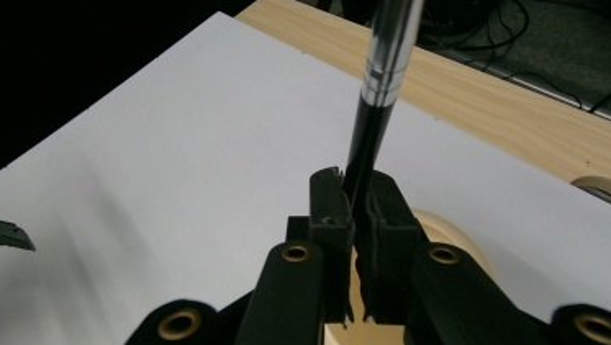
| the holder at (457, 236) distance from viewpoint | 19 cm |
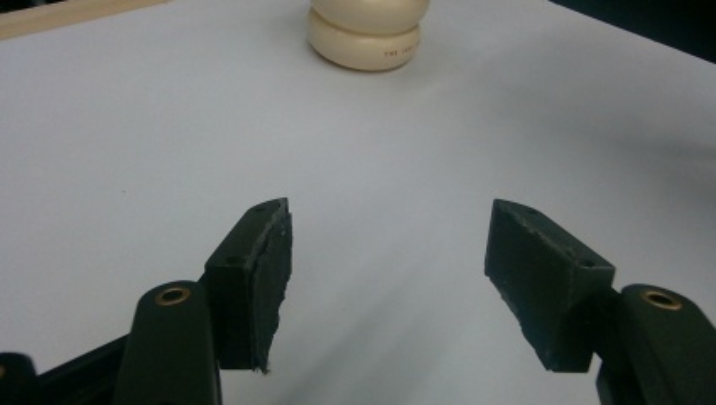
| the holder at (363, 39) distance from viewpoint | 29 cm |
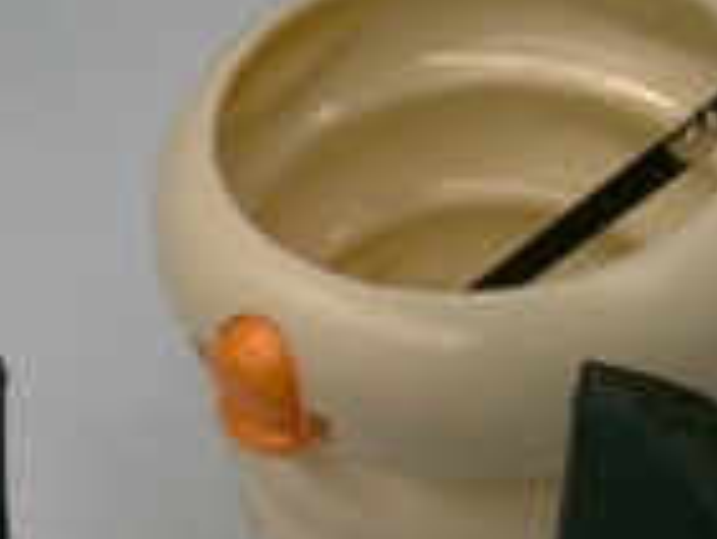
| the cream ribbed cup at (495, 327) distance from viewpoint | 15 cm |
